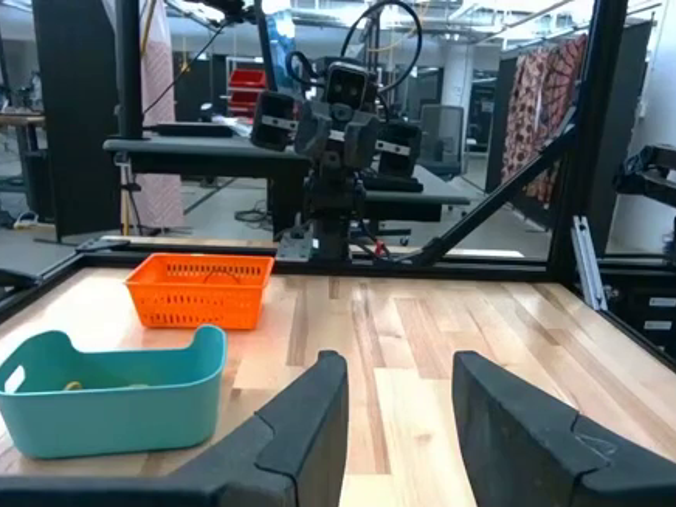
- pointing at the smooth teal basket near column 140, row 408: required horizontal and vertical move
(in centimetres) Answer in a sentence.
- That's 15.4cm to the left and 13.6cm down.
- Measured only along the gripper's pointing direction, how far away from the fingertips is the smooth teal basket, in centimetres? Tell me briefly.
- 18.7cm in the pointing direction.
